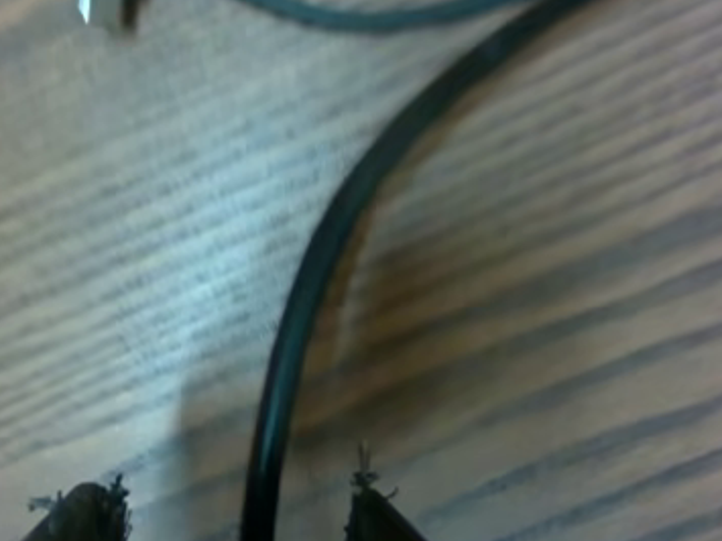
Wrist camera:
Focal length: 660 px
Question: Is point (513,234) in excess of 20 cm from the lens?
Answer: No.

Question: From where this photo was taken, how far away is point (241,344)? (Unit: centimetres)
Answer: Maybe 12.4 cm.

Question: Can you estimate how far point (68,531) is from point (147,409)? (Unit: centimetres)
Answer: It's about 5.5 cm.

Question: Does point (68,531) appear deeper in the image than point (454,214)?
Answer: No.

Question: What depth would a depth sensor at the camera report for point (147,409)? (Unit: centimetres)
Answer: About 12.4 cm.

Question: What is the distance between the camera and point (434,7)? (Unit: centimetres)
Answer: About 12.4 cm.

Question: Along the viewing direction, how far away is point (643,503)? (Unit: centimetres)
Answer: Around 12.7 cm.

